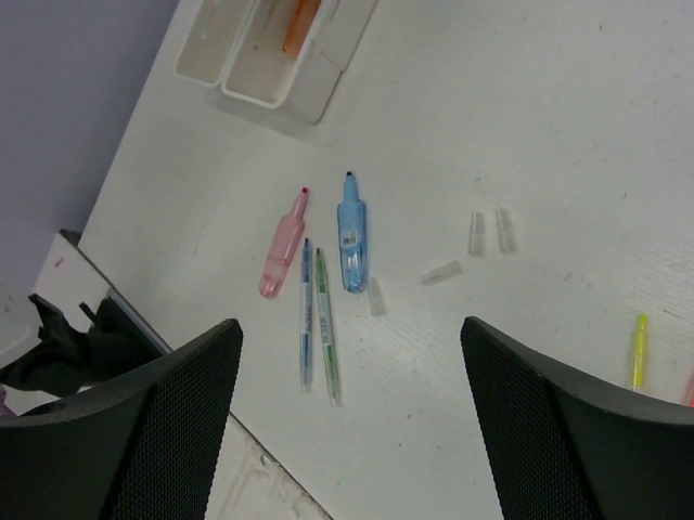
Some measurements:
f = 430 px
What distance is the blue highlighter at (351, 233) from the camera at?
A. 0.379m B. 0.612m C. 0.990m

A

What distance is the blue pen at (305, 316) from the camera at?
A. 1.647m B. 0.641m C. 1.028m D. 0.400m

D

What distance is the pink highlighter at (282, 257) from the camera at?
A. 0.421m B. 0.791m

A

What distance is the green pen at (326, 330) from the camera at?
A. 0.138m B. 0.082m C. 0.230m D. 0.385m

D

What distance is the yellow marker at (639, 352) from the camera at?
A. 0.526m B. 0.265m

B

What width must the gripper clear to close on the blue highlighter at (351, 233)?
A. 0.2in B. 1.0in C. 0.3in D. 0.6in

B

